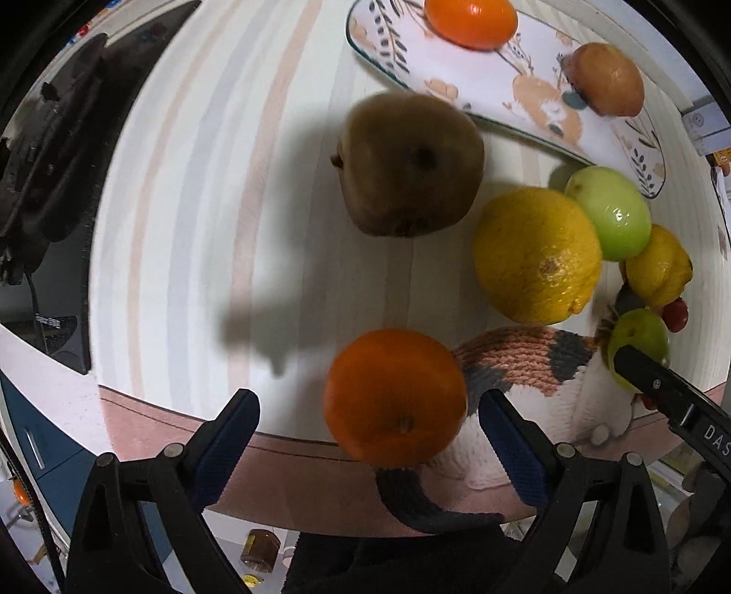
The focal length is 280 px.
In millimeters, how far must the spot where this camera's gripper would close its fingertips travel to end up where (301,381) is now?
36

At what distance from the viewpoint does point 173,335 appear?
0.452 ft

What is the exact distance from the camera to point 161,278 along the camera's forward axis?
13.5 centimetres

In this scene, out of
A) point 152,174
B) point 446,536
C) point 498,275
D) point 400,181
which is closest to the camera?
point 400,181

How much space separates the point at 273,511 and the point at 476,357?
166mm

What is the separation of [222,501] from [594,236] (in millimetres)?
266

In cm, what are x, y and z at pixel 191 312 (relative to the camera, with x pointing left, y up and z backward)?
(10.0, -0.1, -13.7)

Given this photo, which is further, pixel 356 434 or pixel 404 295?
pixel 404 295

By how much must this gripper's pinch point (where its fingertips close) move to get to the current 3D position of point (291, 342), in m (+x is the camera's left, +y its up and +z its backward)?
(0.039, 0.018, -0.010)

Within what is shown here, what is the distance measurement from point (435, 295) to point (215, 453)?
120 mm

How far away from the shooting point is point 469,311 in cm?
14.1

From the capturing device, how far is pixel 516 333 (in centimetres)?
14.3

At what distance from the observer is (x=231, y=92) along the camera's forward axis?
12.7 centimetres

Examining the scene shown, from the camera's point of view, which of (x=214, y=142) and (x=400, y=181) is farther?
(x=214, y=142)

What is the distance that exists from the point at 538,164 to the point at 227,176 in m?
0.189

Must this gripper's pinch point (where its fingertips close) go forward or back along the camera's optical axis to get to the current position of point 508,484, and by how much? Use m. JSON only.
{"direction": "forward", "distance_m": 0.020}

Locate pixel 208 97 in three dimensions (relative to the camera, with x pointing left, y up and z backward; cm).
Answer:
(10.8, 14.5, -12.6)

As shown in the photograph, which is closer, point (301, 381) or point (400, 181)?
point (400, 181)

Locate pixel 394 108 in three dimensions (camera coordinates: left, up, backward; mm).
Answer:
(-9, 65, -73)

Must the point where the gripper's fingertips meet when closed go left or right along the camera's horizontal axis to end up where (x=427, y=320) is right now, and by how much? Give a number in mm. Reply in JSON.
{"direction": "right", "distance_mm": 31}

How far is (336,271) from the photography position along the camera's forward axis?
0.453 feet

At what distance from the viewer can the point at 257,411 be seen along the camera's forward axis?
11.1 cm

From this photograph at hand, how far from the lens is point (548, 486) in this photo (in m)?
0.054

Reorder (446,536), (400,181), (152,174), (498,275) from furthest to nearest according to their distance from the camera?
(446,536)
(152,174)
(498,275)
(400,181)

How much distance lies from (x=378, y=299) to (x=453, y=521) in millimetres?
166

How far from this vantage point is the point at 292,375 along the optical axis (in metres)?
0.141

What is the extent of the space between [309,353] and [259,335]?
0.028 meters
